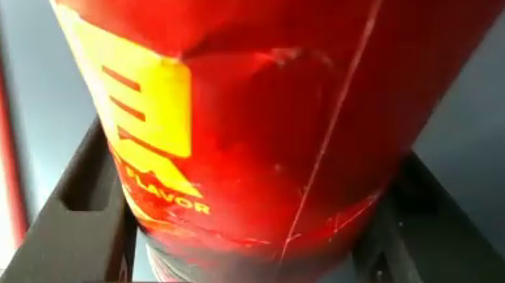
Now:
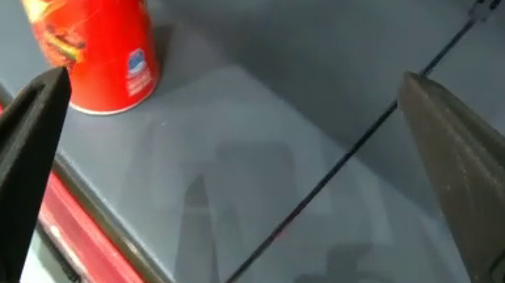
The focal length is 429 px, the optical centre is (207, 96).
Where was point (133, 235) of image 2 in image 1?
out of view
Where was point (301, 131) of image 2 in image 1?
out of view
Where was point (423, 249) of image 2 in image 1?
out of view
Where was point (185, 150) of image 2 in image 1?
out of view
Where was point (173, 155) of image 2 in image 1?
out of view
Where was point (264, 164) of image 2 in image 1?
out of view
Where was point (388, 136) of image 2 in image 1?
out of view
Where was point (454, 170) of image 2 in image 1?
on the gripper
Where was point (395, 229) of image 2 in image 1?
out of view
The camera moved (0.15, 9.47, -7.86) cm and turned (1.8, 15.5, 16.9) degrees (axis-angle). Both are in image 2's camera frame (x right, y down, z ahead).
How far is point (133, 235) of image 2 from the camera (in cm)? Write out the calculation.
Same point in image 1: out of view, so can't triangulate
Estimated depth ≈ 23.1 cm
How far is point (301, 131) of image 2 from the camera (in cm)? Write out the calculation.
Same point in image 1: out of view, so can't triangulate
Estimated depth ≈ 27.1 cm
